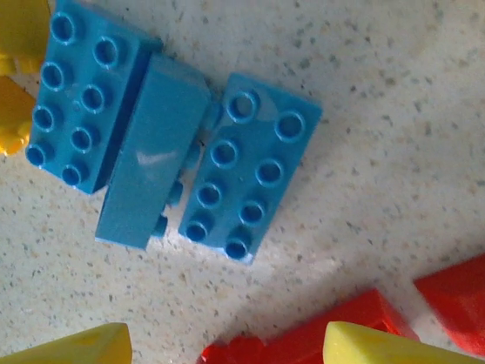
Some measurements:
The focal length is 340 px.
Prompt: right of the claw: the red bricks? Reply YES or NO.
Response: YES

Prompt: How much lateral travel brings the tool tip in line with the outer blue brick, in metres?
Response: 0.008 metres right

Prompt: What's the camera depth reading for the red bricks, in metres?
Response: 0.145 metres

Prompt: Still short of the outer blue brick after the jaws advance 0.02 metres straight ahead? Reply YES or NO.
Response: YES

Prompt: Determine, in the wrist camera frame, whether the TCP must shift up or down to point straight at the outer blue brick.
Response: up

